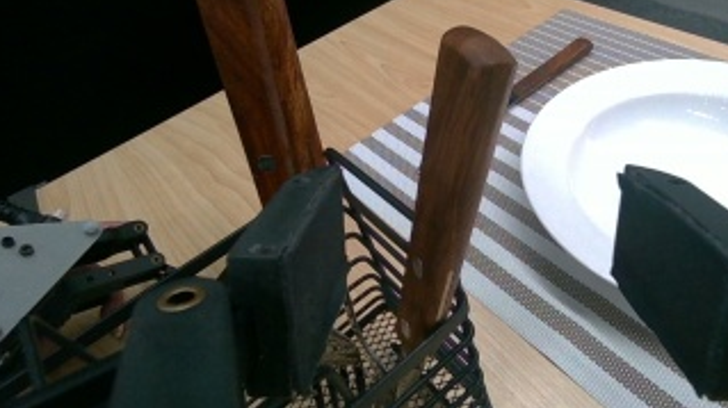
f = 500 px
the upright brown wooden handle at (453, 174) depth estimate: 103 millimetres
